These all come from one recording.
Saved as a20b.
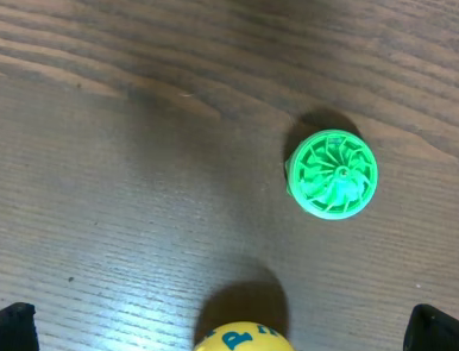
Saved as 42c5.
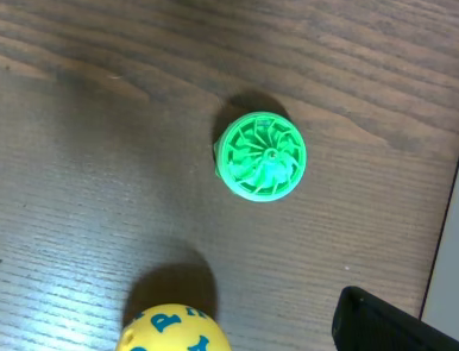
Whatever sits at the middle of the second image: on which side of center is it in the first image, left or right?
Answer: Right
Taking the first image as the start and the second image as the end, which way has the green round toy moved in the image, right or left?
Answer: Left
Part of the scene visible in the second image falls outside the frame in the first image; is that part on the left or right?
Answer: Right
